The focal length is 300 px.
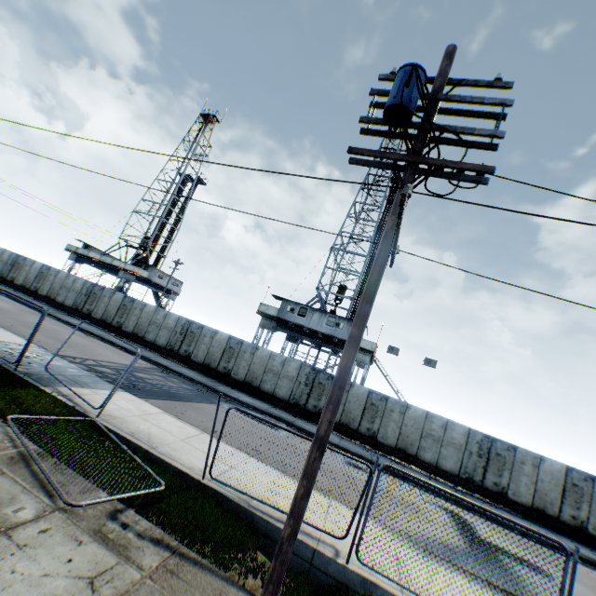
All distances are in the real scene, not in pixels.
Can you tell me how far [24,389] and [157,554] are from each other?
6802 millimetres

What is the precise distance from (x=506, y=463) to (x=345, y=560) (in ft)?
51.4

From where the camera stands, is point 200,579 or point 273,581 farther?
point 200,579

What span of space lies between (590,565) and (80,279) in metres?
38.8

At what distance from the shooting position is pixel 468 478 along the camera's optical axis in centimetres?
1720

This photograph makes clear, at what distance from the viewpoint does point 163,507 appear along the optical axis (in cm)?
595

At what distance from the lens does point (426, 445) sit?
18.1 meters

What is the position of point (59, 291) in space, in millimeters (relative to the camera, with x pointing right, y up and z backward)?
(-22644, 662, -28250)

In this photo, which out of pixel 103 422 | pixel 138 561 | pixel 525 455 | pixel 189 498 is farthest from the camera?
pixel 525 455

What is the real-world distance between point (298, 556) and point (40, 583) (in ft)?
15.6

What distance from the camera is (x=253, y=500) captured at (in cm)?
740

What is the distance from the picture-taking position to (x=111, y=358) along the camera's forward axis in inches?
677

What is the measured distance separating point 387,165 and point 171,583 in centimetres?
742

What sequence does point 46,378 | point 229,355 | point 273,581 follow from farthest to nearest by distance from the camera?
point 229,355
point 46,378
point 273,581

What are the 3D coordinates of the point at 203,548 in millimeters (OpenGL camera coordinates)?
(-1716, -4539, -5410)

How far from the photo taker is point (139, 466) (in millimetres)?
6891

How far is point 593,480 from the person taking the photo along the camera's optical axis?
1595cm

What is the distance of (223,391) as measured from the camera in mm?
19016

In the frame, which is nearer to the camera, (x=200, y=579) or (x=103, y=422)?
(x=200, y=579)

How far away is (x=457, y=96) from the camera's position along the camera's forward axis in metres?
5.09

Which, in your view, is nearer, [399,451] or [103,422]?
[103,422]

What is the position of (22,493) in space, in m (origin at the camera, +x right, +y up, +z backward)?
(-4.54, -3.22, -4.92)

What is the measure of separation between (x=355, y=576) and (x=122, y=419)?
24.7 feet
